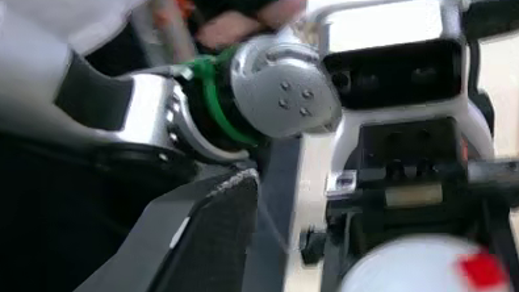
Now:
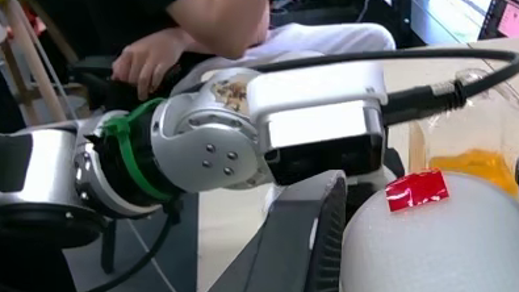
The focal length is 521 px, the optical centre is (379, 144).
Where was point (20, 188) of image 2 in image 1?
[120, 128]
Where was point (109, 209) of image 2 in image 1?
[197, 153]
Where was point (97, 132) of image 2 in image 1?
[186, 74]
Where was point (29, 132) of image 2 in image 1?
[132, 76]
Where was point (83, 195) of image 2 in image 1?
[172, 136]
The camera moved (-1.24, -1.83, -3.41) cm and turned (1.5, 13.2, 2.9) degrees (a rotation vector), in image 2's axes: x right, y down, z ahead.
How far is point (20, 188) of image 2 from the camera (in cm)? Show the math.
In image 1: (120, 128)
Lens distortion: small
Without the rotation = (120, 128) rotated by (-1.5, -13.2, -2.9) degrees = (-53, 159)
Shift in x = -53 - 20 = -73 px
Pixels from centre = -53 - 379 = -432 px
Depth = (focal length * move right - pixels from centre * move ahead) / shift = (521 * (-1.24) - (-432) * (-3.41)) / (-73) = (-646.04 - 1473.12) / (-73) = -2119.16 / (-73) = 29.0 cm
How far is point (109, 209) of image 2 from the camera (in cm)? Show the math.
In image 1: (197, 153)
Lens distortion: small
Without the rotation = (197, 153) rotated by (-1.5, -13.2, -2.9) degrees = (49, 182)
Shift in x = 49 - 109 = -60 px
Pixels from centre = 49 - 379 = -330 px
Depth = (focal length * move right - pixels from centre * move ahead) / shift = (521 * (-1.24) - (-330) * (-3.41)) / (-60) = (-646.04 - 1125.3) / (-60) = -1771.34 / (-60) = 29.5 cm
